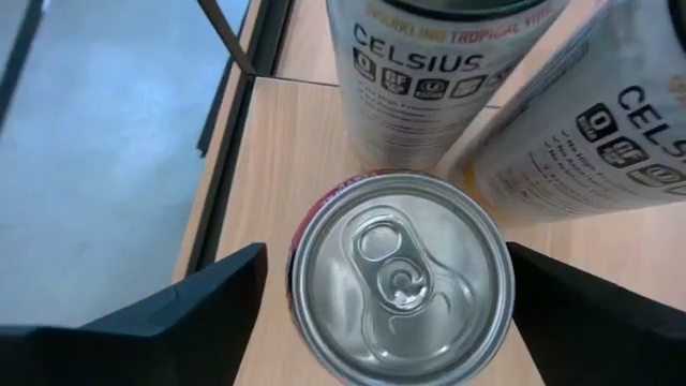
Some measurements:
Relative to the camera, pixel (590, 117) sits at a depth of 81 millimeters.
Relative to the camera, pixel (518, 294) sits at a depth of 93 millimeters.
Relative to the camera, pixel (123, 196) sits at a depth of 1140 millimeters.
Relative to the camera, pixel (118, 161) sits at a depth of 1162 millimeters.
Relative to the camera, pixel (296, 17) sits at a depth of 284 millimeters.
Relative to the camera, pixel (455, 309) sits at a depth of 83 millimeters.
